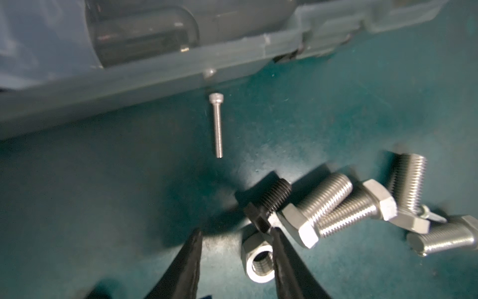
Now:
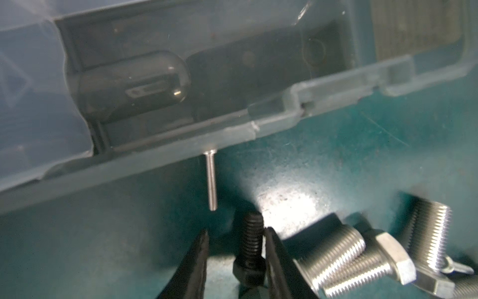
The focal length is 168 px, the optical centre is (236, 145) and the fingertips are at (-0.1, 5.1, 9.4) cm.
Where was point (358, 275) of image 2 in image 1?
[348, 217]
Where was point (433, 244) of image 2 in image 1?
[412, 190]
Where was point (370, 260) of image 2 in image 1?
[359, 203]
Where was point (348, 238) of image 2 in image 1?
[337, 182]
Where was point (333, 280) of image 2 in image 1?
[327, 222]
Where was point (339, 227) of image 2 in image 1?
[329, 175]
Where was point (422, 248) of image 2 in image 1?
[402, 194]
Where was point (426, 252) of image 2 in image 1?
[406, 197]
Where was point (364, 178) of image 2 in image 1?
[353, 134]
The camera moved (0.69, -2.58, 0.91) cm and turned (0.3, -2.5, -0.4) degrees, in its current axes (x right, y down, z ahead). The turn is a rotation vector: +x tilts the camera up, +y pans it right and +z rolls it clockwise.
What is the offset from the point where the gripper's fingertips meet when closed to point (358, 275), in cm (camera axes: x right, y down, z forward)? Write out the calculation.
In image 1: (348, 217)
Lens distortion: small
Without the rotation = (348, 217) rotated by (-0.3, 2.5, 0.4) degrees = (359, 221)
Shift in y = 221 - 275 = -54 px
Pixels from centre = 221 - 145 = 76 px
Depth = (focal length · move down - pixels from centre · move ahead) / shift = (168 · (-2.58) - 76 · 0.91) / (-54) = (-433.44 - 69.16) / (-54) = -502.6 / (-54) = 9.3 cm
Right of the camera ≈ 6.8 cm
Down from the camera ≈ 6.8 cm
From the fingertips = (right, down, depth) - fingertips = (6.8, 6.8, 9.3) - (-0.1, 5.1, 9.4) = (6.9, 1.7, -0.1) cm
Between the fingers? no
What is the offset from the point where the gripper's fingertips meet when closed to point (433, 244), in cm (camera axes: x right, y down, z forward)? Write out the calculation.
In image 1: (412, 190)
Lens distortion: small
Without the rotation = (412, 190) rotated by (-0.3, 2.5, 0.4) degrees = (428, 194)
Shift in y = 194 - 244 = -50 px
Pixels from centre = 194 - 145 = 49 px
Depth = (focal length · move down - pixels from centre · move ahead) / shift = (168 · (-2.58) - 49 · 0.91) / (-50) = (-433.44 - 44.59) / (-50) = -478.03 / (-50) = 9.6 cm
Right of the camera ≈ 11.3 cm
Down from the camera ≈ 5.3 cm
From the fingertips = (right, down, depth) - fingertips = (11.3, 5.3, 9.6) - (-0.1, 5.1, 9.4) = (11.4, 0.2, 0.2) cm
Between the fingers? no
